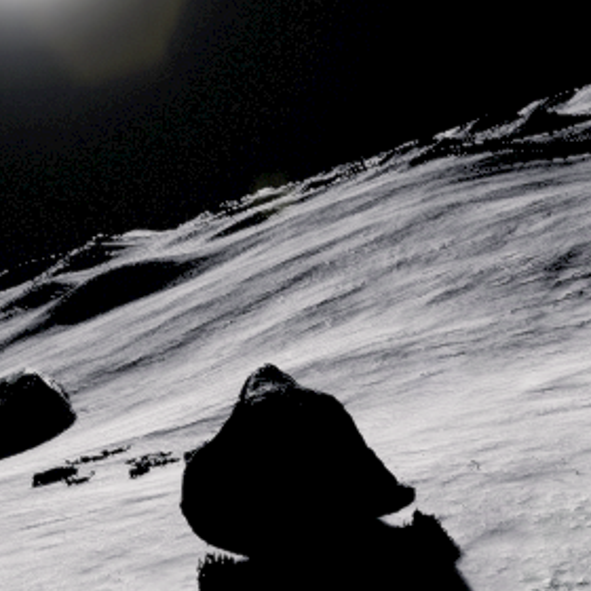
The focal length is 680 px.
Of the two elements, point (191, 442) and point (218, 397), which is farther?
point (218, 397)

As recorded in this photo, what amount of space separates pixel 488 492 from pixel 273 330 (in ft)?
161

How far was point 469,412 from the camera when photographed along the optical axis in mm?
18110

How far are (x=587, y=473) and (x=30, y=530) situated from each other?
11.0 meters

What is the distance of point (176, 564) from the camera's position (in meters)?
10.2

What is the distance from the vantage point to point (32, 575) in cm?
1129

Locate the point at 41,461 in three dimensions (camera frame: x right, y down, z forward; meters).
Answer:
(-10.46, 6.92, 29.27)

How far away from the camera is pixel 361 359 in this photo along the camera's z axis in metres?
31.7

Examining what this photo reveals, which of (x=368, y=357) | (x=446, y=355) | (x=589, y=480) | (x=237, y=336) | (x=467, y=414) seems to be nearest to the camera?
(x=589, y=480)

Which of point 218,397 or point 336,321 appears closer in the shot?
point 218,397

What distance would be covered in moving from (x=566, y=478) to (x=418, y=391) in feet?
42.1

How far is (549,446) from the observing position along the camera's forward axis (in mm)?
12815

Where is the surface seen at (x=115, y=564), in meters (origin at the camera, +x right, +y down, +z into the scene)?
(-2.74, 4.18, 10.84)

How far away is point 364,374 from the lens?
28.6 meters

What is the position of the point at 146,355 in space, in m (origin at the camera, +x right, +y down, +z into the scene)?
(-15.51, 6.45, 73.66)

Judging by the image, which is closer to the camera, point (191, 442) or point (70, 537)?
point (70, 537)

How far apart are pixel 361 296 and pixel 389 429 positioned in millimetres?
39372

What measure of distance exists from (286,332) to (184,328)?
27752mm

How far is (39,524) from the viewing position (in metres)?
14.9

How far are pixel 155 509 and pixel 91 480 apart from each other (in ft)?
24.1

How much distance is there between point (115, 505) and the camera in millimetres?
15041

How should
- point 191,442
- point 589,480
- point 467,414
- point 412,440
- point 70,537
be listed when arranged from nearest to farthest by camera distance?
point 589,480 → point 70,537 → point 412,440 → point 467,414 → point 191,442

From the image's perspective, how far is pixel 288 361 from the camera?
130 ft
